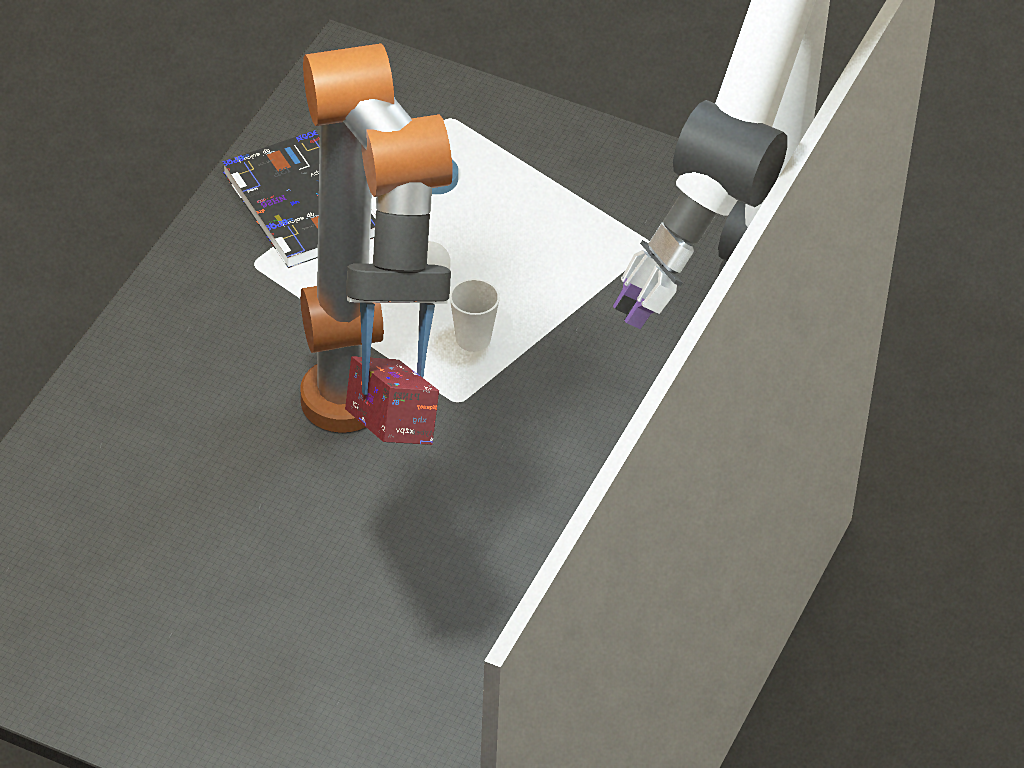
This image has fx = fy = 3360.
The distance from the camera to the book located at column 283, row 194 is 16.4ft.
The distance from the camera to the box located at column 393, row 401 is 13.8ft.
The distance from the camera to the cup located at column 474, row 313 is 15.6ft.
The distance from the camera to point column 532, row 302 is 16.1ft.
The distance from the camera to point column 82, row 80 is 20.6ft.
